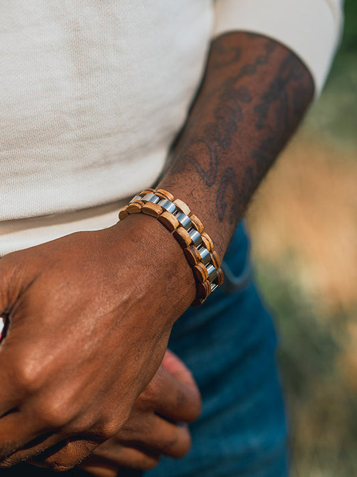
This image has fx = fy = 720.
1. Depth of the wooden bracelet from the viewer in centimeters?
Around 36.1 centimetres.
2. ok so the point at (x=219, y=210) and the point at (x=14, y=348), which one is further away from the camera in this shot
The point at (x=219, y=210) is farther.
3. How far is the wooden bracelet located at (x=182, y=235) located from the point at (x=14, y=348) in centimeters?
Just about 9.9 centimetres.
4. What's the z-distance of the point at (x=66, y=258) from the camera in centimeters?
33.5 centimetres from the camera.
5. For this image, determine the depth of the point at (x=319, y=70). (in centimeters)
48.7 centimetres or so.
